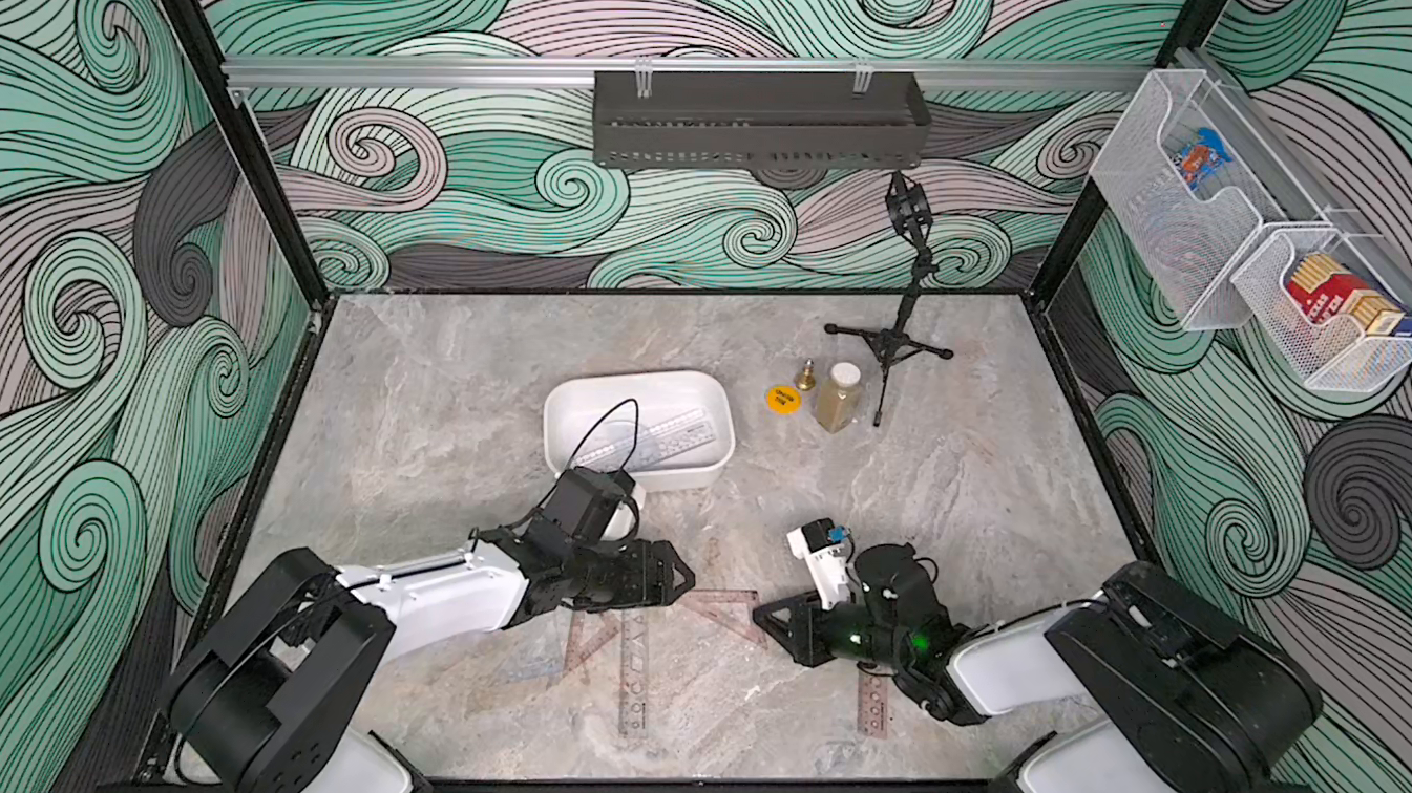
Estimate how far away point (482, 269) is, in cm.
124.1
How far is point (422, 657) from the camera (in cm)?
86.6
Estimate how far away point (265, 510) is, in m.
0.99
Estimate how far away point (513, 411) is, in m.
1.09
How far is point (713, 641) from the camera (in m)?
0.88
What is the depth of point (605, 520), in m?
0.73
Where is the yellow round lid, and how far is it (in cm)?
(780, 399), 109.9 cm
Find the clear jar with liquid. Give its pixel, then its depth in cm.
(838, 401), 100.7 cm
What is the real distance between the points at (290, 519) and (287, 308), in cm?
37.2
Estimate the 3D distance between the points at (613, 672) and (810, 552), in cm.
25.9
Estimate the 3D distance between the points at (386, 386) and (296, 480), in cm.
18.3
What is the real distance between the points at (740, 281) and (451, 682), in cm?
73.5
